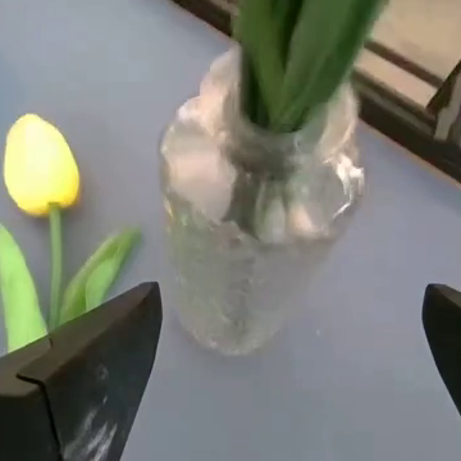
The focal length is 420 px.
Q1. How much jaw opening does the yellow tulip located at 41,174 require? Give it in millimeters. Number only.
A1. 35

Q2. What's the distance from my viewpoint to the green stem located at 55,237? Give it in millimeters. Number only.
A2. 201

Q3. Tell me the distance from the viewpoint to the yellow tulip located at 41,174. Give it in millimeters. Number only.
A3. 205

